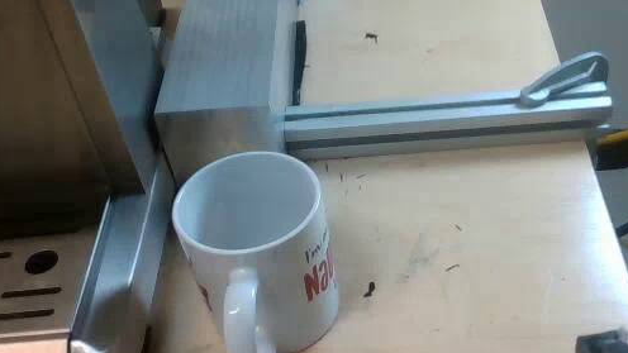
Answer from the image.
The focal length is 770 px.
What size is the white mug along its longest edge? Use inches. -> Approx. 4.7 inches.
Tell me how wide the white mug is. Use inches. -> Approx. 3.0 inches.
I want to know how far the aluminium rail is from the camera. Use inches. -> Approx. 22.1 inches.
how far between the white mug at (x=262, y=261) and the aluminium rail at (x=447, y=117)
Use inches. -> Approx. 8.6 inches.
